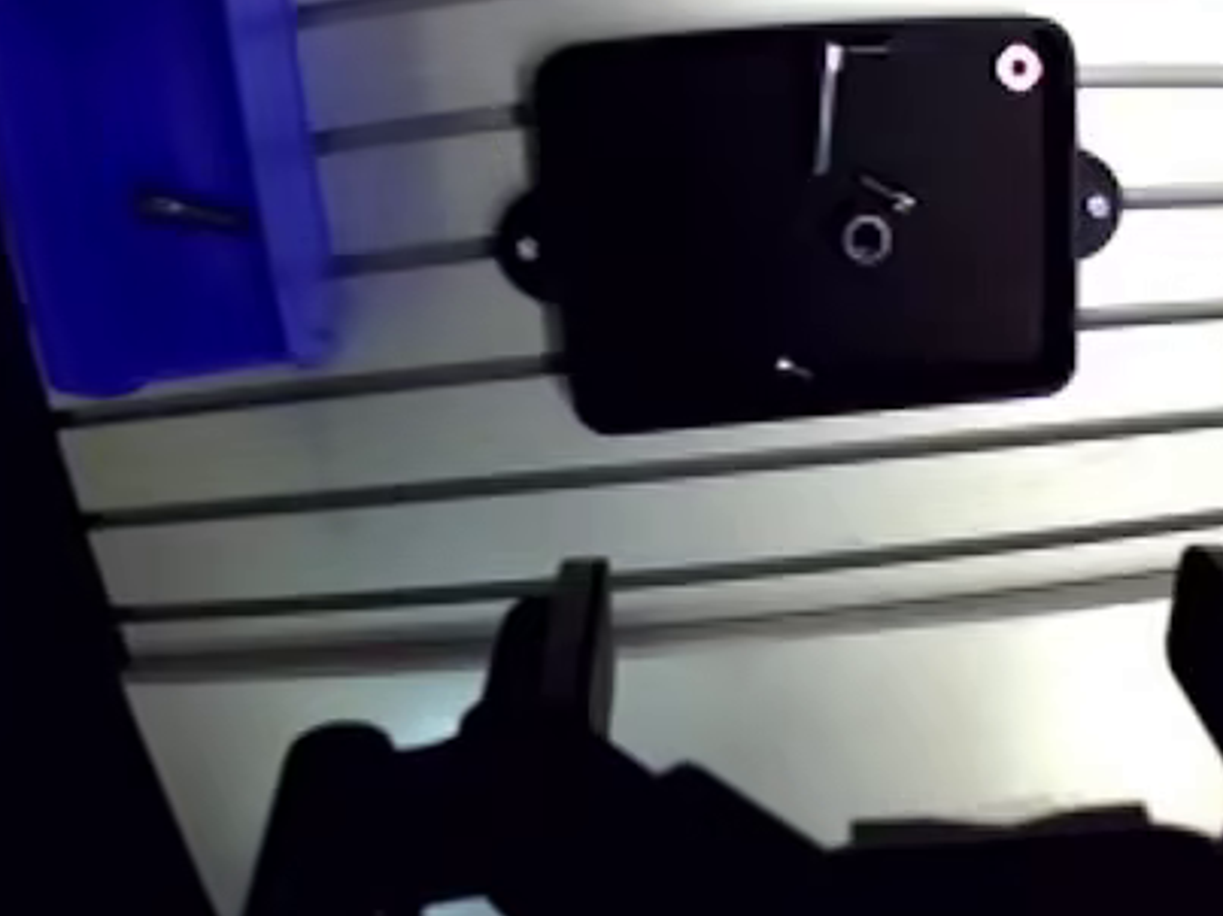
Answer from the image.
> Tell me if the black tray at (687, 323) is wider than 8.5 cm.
Yes.
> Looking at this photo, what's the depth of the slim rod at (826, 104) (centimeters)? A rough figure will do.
41 cm.
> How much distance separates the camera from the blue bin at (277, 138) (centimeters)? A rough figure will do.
38 cm.
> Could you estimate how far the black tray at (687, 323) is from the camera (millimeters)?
449 mm.
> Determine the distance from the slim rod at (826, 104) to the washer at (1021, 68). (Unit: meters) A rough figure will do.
0.08 m.
